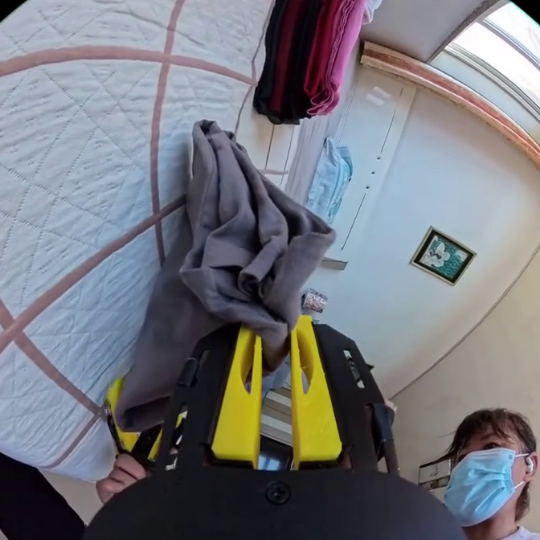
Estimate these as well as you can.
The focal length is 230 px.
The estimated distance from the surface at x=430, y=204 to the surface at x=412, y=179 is 0.29 m.
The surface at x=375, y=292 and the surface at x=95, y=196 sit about 2.62 m from each other.
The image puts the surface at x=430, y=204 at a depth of 1.79 m.
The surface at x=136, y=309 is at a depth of 0.26 m.
